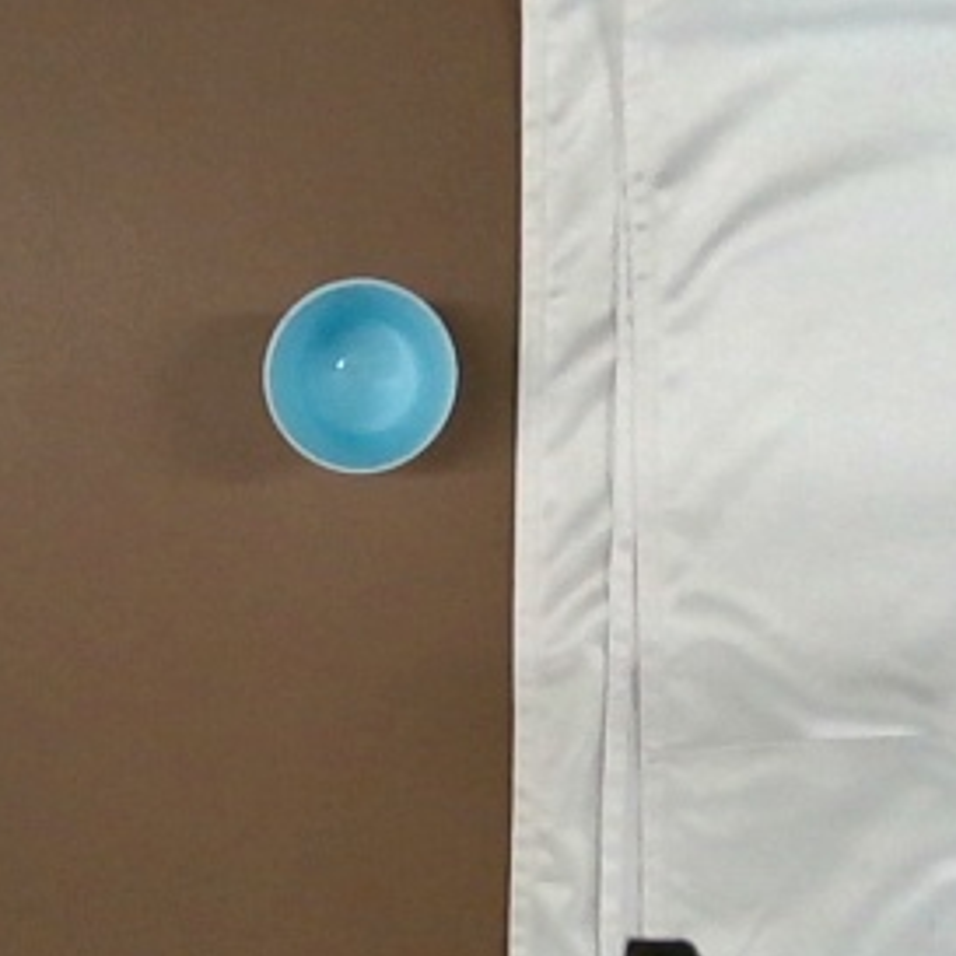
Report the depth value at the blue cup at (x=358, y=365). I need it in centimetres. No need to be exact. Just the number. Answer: 62
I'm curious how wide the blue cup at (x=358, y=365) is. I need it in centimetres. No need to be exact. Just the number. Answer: 8
